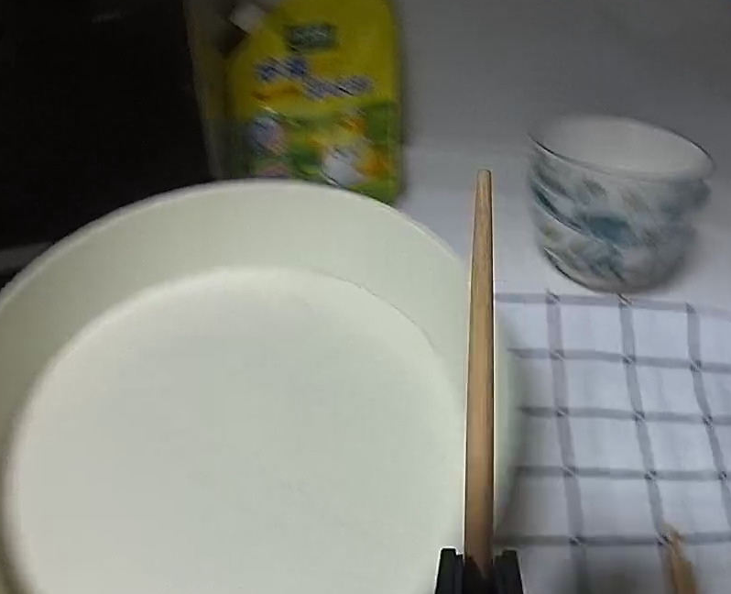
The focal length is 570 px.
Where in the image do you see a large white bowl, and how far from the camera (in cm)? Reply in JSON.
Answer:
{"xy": [204, 445], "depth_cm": 26.7}

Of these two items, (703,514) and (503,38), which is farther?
(503,38)

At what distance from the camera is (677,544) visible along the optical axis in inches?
9.05

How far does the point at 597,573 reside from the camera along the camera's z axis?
225mm

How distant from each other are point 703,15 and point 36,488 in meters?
0.533

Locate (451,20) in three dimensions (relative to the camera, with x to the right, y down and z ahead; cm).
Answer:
(5.2, -21.0, 38.2)

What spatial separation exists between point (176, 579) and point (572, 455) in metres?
0.209

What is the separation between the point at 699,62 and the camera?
360 millimetres

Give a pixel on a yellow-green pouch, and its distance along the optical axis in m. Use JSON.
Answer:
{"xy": [323, 87], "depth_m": 0.408}

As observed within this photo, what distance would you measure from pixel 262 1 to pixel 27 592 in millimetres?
405

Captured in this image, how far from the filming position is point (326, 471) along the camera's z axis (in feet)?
0.829

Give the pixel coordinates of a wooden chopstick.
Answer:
(479,380)

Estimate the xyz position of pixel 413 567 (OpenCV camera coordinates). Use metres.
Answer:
(0.018, 0.112, 0.215)

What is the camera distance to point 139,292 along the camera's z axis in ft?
1.145

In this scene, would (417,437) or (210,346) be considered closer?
(417,437)

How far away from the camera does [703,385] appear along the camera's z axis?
30.2cm

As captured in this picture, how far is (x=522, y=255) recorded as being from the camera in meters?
0.402

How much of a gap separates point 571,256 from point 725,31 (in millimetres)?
233

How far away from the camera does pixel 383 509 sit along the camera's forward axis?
23.6cm

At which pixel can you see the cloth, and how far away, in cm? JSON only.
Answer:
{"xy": [662, 408], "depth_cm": 29.3}
